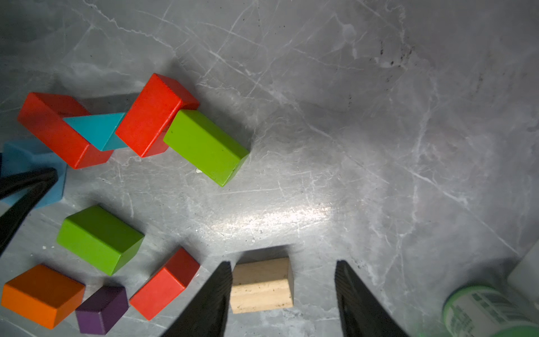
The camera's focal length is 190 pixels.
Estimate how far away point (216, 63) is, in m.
0.167
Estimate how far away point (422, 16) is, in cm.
14.8
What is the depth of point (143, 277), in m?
0.219
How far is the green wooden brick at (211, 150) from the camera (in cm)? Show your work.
Actual size ≈ 6.3 cm
Endpoints: (173, 120), (237, 170)
Size in the image = sqrt((237 - 173)^2 + (170 - 120)^2) = 81 px
Distance = focal length * actual size / size in the image = 190 * 6.3 / 81 = 14.8 cm
